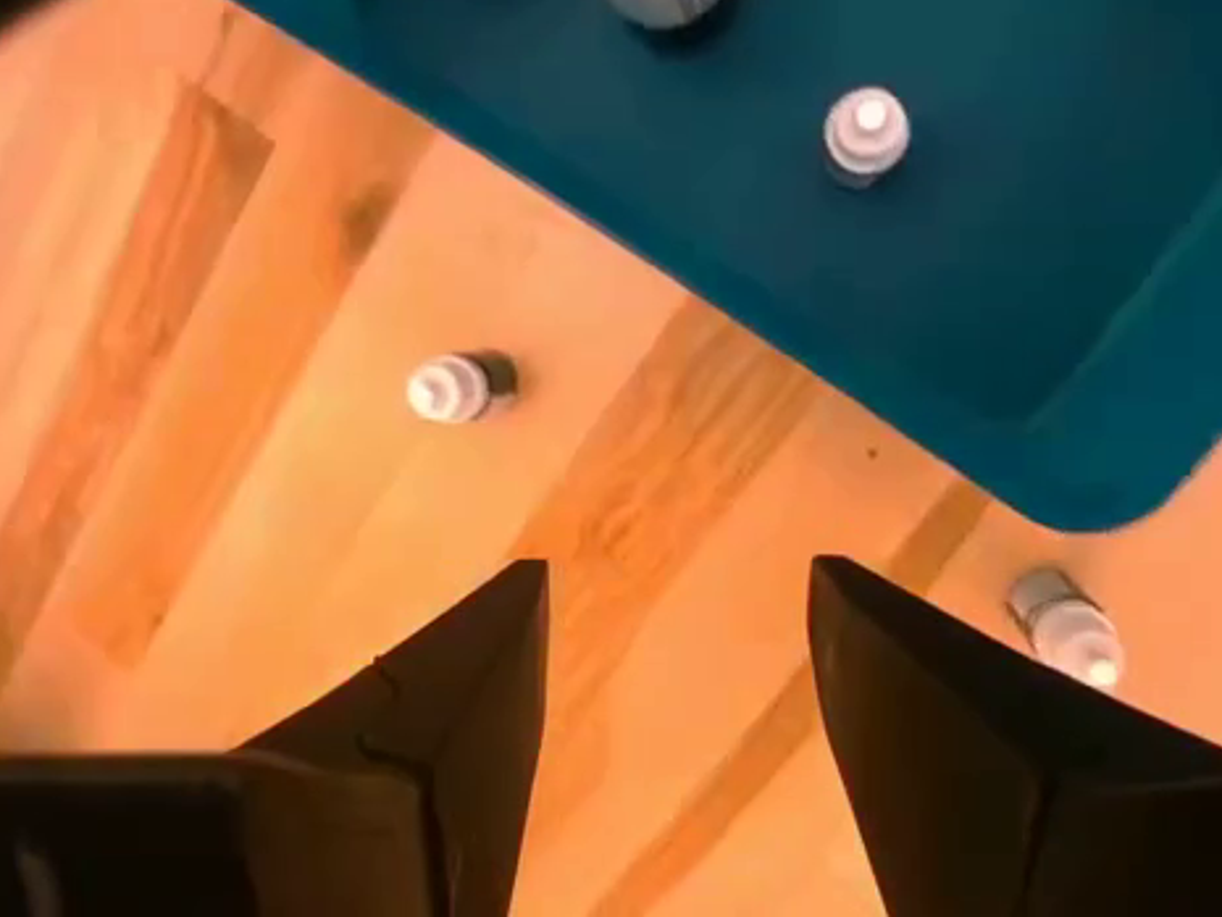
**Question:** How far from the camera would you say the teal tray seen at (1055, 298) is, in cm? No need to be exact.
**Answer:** 22

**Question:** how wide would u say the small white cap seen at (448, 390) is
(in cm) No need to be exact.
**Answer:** 2

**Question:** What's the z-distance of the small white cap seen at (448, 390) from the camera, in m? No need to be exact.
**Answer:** 0.24

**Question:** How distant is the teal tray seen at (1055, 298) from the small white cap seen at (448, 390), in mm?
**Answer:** 163

